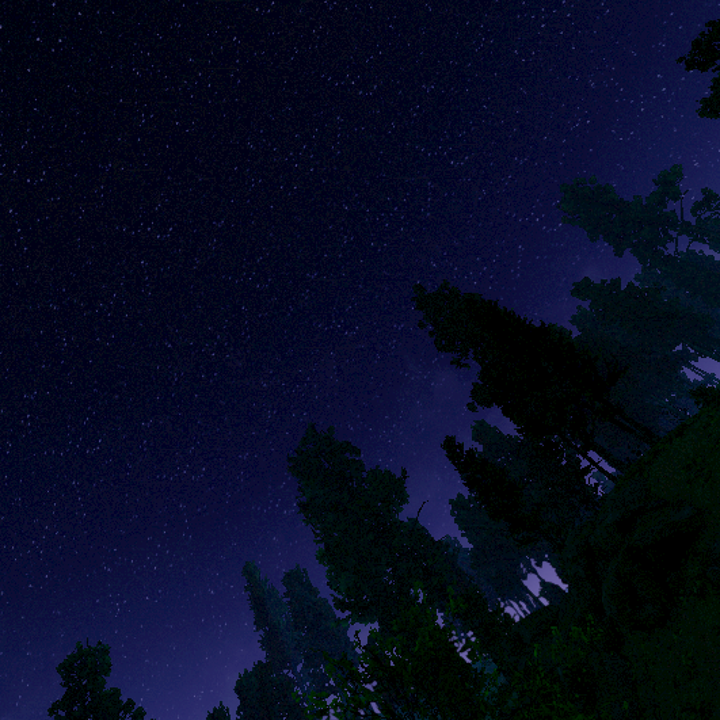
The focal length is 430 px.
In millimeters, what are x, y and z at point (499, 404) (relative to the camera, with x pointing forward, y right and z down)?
(43209, 13429, 4389)

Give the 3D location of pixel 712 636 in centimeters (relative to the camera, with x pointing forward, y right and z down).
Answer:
(1803, 1393, 1102)

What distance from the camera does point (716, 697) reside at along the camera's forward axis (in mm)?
17335

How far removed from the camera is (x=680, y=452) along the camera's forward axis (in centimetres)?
2214

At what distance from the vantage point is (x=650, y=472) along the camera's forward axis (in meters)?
23.8

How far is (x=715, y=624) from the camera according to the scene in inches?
708

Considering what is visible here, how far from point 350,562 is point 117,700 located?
4720 centimetres

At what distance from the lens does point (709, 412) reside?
22158 mm

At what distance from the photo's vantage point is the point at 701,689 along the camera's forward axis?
1818 centimetres

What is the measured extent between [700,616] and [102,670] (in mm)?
95805

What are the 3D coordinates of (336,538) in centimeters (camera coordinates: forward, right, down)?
(7102, -409, 2947)

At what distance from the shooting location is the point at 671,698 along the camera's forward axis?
20313 millimetres

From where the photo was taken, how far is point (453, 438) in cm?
4611

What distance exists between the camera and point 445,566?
6756 cm

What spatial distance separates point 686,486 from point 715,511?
6.00 feet
